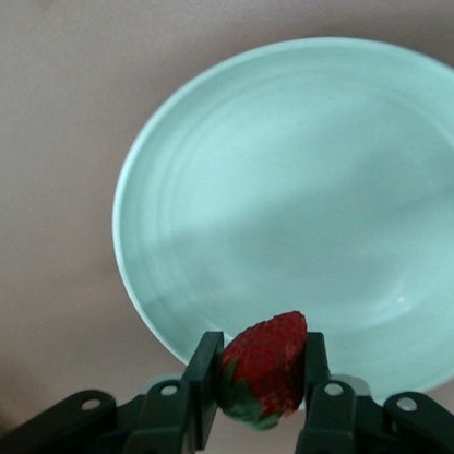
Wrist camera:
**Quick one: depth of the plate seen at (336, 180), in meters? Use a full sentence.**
The camera is separated from the plate seen at (336, 180) by 0.20 m.

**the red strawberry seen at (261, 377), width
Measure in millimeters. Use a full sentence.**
Measured across, the red strawberry seen at (261, 377) comes to 27 mm.

